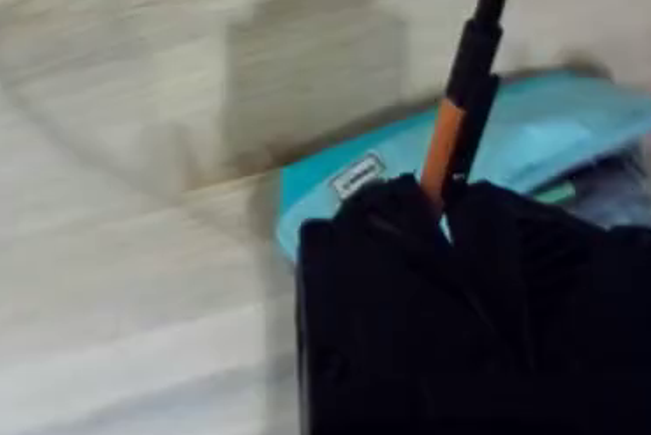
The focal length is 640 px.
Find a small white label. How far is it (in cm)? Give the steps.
Position in the image: (370, 166)
Opposite edges: (335, 191), (380, 161)
Size in pixels = √((380 - 335)² + (191 - 161)²) = 54 px
True size ≈ 3.2 cm
Distance from the camera = focal length × true size / size in pixels = 640 × 3.2 / 54 = 37.9 cm
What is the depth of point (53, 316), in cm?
42.6
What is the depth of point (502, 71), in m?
0.418
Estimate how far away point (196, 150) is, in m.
0.408
